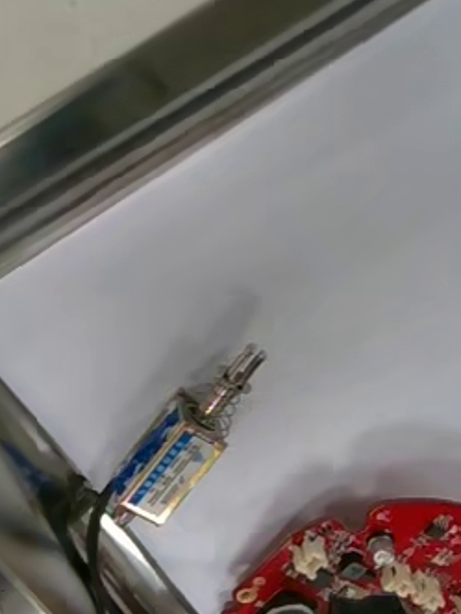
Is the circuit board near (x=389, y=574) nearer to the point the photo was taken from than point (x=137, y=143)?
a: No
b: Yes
a

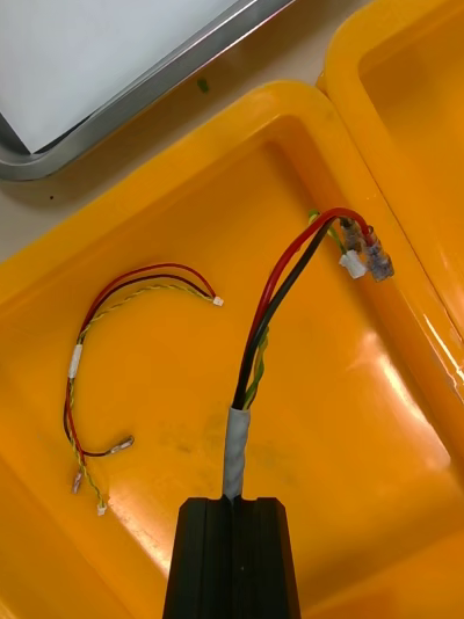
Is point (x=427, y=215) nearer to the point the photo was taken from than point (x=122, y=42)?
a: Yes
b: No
a

